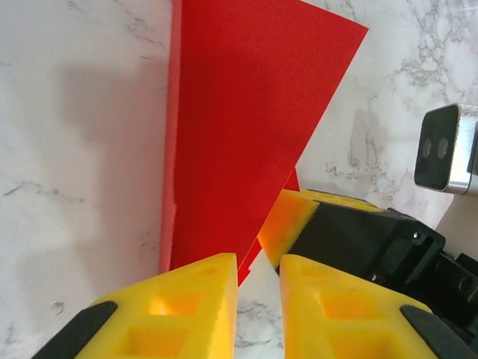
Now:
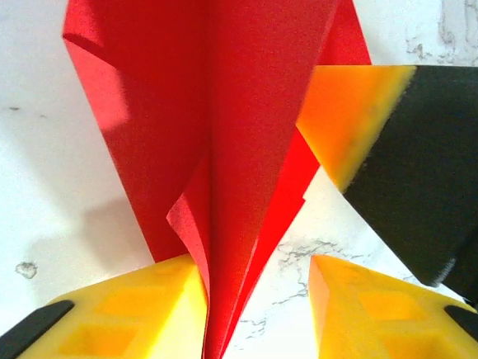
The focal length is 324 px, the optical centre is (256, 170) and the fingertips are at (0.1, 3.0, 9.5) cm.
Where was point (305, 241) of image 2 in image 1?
[244, 302]
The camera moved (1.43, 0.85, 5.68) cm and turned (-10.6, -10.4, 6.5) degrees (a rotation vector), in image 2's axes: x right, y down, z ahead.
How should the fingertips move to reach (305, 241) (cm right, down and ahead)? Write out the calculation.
Same point in image 1: (244, 302)
Lens distortion: small
Corrected for the turn = (244, 302) rotated by (10.6, 10.4, -6.5) degrees = (313, 235)
Parallax in x = 313 - 305 = 8 px, too small to triangulate
Depth by eye ~ 14.2 cm
Right of the camera = (x - centre x) * depth / focal length = (305 - 256) * 14.2 / 324 = 2.1 cm
Down from the camera = (y - centre y) * depth / focal length = (241 - 170) * 14.2 / 324 = 3.1 cm
From the fingertips = (right, down, depth) - fingertips = (2.1, 3.1, 14.2) - (0.1, 3.0, 9.5) = (2.0, 0.1, 4.7) cm
If I closed now, would that point be between the fingertips? no
